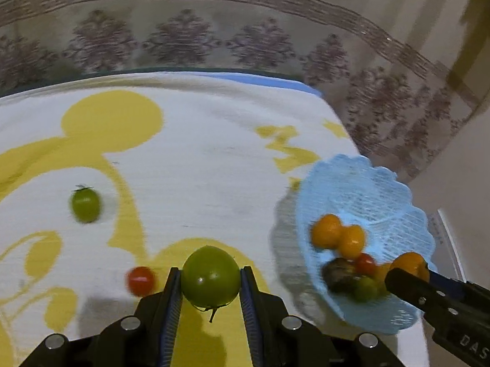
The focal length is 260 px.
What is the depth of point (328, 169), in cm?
28.0
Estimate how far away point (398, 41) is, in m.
0.298
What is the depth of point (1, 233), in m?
0.223
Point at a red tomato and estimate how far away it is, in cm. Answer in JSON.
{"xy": [140, 279], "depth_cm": 21.6}
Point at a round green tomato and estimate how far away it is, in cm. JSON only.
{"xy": [209, 273], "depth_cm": 11.0}
